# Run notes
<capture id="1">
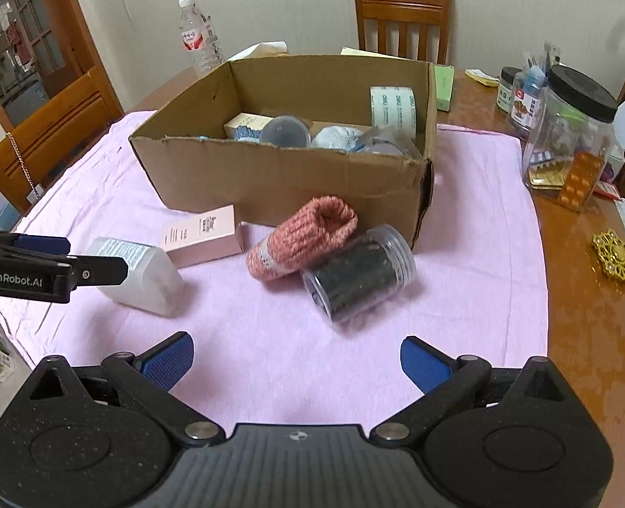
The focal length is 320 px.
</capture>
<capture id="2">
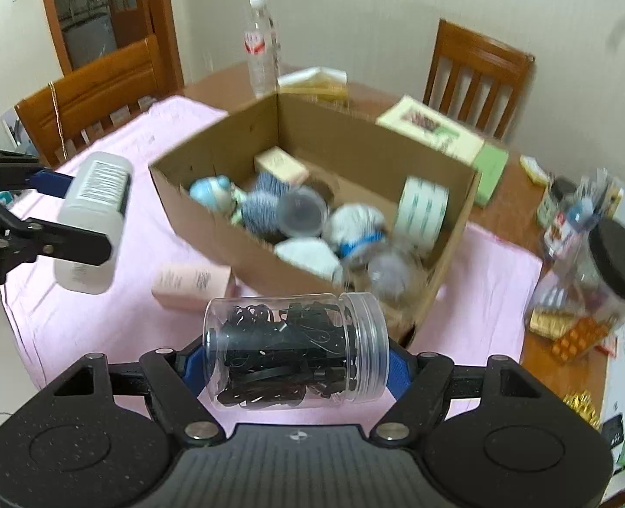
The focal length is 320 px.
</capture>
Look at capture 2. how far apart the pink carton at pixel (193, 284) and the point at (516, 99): I'd say 126.6 centimetres.
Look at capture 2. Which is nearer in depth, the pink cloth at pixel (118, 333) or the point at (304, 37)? The pink cloth at pixel (118, 333) is the nearer one.
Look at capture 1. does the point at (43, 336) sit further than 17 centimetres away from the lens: Yes.
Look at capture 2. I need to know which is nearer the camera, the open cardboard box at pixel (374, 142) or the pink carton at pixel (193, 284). Pretty sure it's the pink carton.
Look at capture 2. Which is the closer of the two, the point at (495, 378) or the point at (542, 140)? The point at (495, 378), by the look of it.
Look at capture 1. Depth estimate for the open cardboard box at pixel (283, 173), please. Somewhere near 25.1 centimetres.
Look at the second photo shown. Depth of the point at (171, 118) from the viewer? Looks like 55.8 centimetres.
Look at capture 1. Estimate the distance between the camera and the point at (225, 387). Maybe 22.7 centimetres.
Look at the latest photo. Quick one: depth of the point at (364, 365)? That's 10.9 centimetres.
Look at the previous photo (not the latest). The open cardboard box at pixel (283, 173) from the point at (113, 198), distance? I get 30.8 centimetres.
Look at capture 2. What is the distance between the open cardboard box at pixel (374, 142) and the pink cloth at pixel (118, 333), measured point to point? Approximately 37.2 centimetres.
